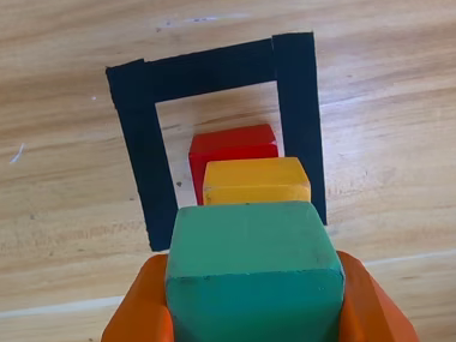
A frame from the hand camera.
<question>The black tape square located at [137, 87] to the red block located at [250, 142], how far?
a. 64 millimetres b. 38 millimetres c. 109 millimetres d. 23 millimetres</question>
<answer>a</answer>
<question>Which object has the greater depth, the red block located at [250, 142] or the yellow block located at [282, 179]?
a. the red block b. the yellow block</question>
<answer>a</answer>
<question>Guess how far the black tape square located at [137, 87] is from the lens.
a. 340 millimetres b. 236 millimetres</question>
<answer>b</answer>
